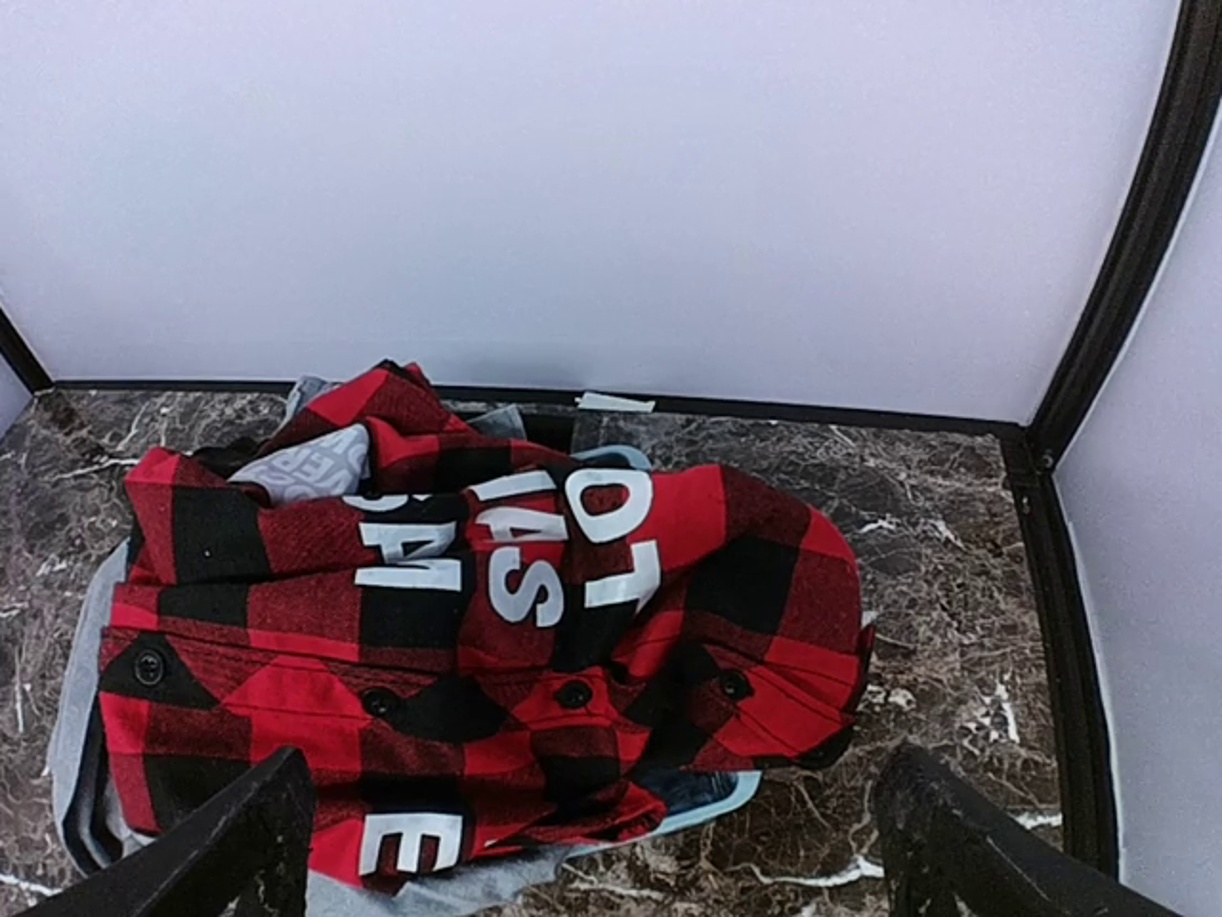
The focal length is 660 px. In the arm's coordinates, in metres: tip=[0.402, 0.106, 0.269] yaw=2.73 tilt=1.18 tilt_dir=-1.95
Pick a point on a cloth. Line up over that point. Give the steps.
Cloth: at (520, 631)
Going straight down, the gripper lands at: (636, 896)
Gap right in the picture ≈ -0.036 m
Gap up in the picture ≈ 0.082 m
Picture right, in the arm's axes = (cos(yaw), sin(yaw)) = (cos(2.73), sin(2.73)) = (-0.916, 0.400)
Picture up, in the arm's axes = (-sin(yaw), cos(yaw)) = (-0.400, -0.916)
Move = gap right × picture right + gap up × picture up = -0.036 × (-0.916, 0.400) + 0.082 × (-0.400, -0.916) = (0.000, -0.090) m
Target = tip + move = (0.402, 0.106) + (0.000, -0.090) = (0.402, 0.016) m
Length of the move = √(0.000² + (-0.090)²) = 0.090 m
Lined up already (within 0.02 m)? 0.090 ≥ 0.02, so no
